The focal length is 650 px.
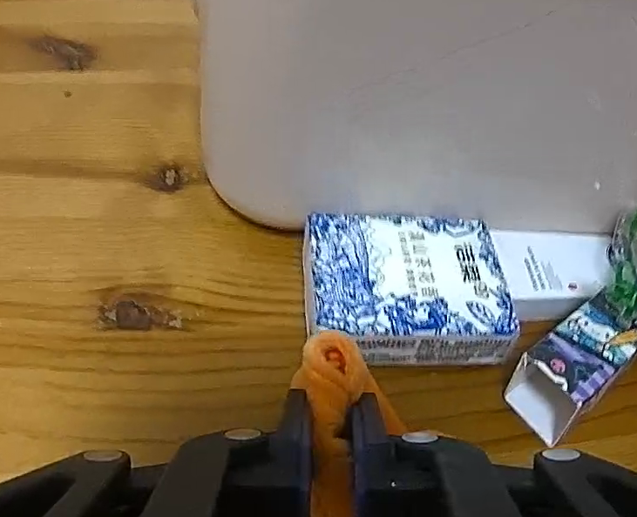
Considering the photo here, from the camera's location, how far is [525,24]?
15.7cm

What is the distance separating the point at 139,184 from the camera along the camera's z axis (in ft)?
0.78

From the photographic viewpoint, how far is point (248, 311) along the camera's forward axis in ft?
0.68

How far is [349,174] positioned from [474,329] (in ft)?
0.20

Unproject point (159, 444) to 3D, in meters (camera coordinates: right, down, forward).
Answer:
(-0.044, 0.052, 0.172)

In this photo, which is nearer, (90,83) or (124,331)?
(124,331)

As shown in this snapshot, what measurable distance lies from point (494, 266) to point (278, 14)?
105 mm

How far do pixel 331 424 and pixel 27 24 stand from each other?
0.28 metres

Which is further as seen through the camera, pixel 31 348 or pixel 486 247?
pixel 486 247

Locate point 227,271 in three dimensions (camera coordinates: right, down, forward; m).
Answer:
(-0.030, 0.005, 0.217)

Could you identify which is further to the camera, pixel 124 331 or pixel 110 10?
pixel 110 10

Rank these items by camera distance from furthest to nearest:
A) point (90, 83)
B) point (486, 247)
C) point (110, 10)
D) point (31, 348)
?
1. point (110, 10)
2. point (90, 83)
3. point (486, 247)
4. point (31, 348)

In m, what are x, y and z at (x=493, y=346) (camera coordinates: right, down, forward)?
(0.054, 0.028, 0.196)

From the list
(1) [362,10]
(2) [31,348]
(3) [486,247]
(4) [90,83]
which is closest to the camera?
(1) [362,10]

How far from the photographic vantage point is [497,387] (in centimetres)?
20.0

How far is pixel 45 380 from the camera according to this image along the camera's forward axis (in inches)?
7.02

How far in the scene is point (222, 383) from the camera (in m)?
0.19

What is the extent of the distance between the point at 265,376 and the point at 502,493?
118 millimetres

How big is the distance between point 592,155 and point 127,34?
9.14 inches

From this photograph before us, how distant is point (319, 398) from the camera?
133 mm

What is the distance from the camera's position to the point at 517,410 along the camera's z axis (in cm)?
19.3

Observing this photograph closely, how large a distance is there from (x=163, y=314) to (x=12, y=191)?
0.271 ft

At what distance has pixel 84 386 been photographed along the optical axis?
7.08 inches
